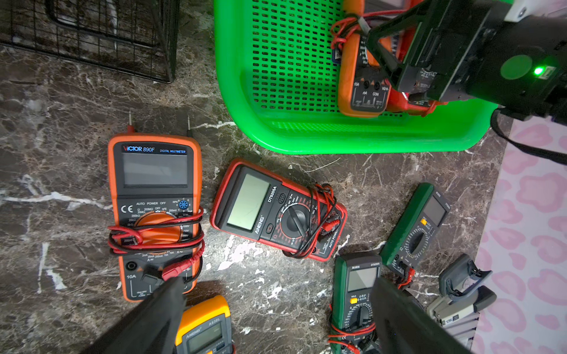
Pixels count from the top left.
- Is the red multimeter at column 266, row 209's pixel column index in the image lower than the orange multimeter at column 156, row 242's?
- no
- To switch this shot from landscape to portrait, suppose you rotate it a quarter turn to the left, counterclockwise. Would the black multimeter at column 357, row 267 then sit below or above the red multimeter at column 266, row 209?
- above
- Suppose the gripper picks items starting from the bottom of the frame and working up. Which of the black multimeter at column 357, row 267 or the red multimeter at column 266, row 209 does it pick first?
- the black multimeter
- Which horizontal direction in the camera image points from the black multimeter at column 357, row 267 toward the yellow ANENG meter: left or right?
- left
